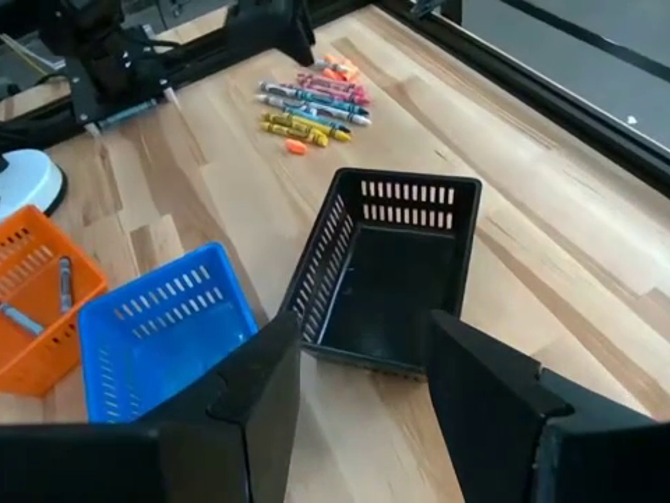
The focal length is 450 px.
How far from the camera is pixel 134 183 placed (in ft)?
1.601

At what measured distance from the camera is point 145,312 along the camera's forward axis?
34.5cm

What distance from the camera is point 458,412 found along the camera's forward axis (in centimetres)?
8.4

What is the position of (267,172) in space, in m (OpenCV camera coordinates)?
(-0.069, -0.080, 0.460)

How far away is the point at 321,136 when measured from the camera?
47.2 centimetres

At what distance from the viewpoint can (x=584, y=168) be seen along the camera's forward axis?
1.287ft

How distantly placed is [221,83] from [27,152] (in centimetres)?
24.4

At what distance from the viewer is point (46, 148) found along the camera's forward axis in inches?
22.10

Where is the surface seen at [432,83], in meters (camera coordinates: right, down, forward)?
(0.107, -0.186, 0.501)

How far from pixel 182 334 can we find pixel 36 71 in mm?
2641

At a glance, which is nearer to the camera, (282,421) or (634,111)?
(282,421)

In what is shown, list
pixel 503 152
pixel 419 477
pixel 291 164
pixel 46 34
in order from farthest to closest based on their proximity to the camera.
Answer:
pixel 46 34 → pixel 291 164 → pixel 503 152 → pixel 419 477

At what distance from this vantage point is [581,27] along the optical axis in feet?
6.437

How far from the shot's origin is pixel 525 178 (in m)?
0.397

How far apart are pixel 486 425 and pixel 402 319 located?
0.263 meters

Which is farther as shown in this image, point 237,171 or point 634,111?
point 634,111

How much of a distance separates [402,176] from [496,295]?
11.3 cm
